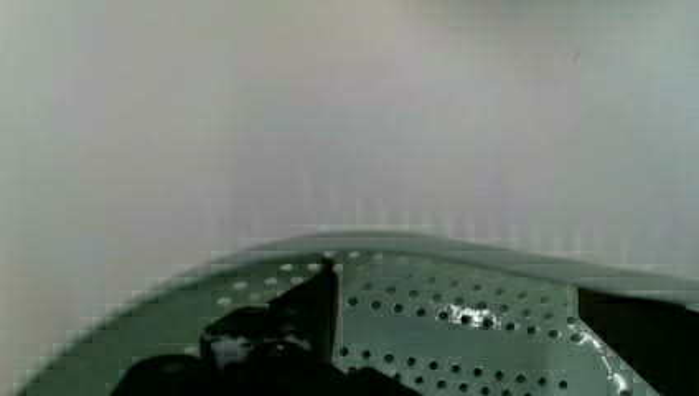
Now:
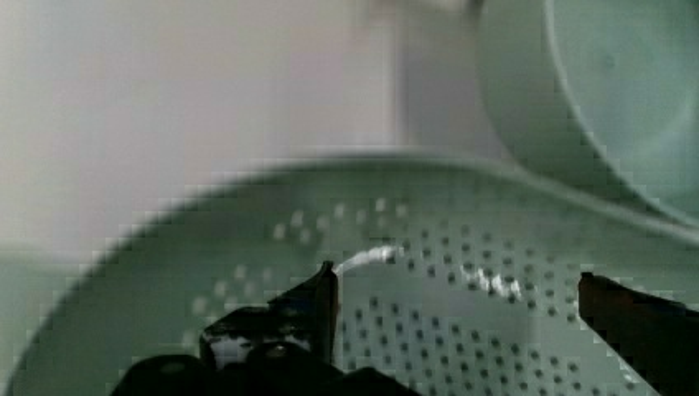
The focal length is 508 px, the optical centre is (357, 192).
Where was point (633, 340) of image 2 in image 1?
on the gripper
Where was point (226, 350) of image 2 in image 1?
on the gripper
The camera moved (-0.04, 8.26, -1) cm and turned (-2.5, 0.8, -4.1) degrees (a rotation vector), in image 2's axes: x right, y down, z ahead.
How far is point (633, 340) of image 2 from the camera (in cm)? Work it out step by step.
Same point in image 1: it moves with the camera, so can't triangulate
Estimated depth ≈ 13.5 cm
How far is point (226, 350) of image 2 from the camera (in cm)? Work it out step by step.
Same point in image 1: it moves with the camera, so can't triangulate
Estimated depth ≈ 10.9 cm
